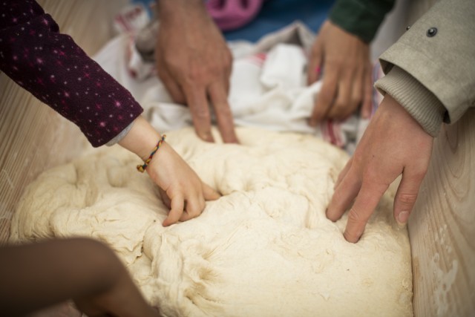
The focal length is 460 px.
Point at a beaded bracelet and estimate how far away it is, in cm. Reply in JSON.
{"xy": [151, 155], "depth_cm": 54.7}
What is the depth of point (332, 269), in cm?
50.4
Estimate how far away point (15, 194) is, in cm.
57.3
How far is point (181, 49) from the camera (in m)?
0.721
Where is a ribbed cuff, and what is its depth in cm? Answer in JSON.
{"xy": [413, 99], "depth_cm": 46.4}
